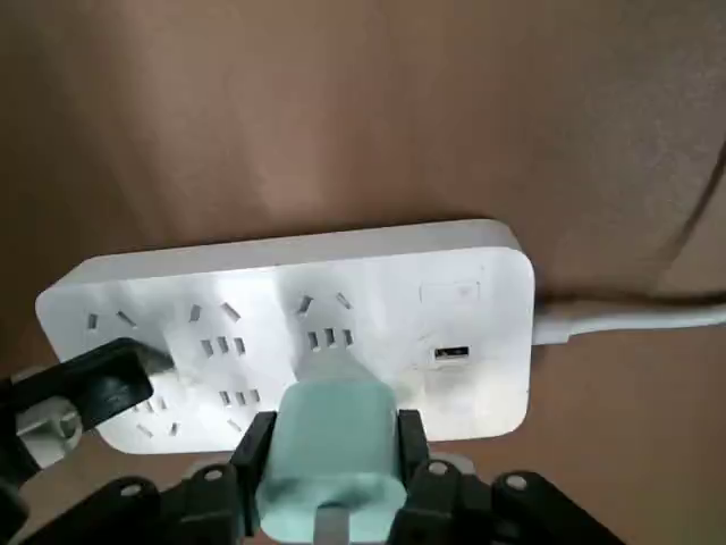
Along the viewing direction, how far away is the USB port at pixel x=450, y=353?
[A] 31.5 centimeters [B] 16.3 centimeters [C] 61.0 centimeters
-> [B]
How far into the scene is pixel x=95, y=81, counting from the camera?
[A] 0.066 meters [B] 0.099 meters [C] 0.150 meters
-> [C]
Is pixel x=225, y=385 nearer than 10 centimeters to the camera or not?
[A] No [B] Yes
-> [A]
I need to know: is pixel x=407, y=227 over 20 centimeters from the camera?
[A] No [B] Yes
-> [A]
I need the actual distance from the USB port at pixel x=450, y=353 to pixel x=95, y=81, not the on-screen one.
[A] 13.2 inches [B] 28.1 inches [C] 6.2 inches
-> [C]
